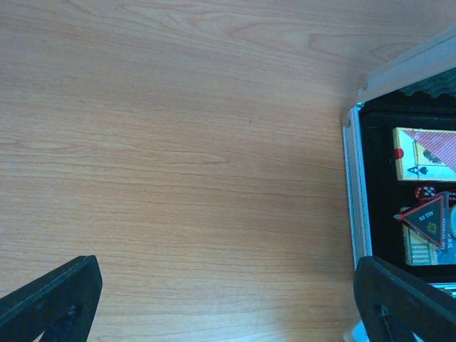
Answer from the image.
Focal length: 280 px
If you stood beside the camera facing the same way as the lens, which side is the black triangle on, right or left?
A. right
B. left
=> A
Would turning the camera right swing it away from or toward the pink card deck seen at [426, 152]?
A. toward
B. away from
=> A
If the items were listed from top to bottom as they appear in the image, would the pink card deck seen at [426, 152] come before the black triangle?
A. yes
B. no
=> A
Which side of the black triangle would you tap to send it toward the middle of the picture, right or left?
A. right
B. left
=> A
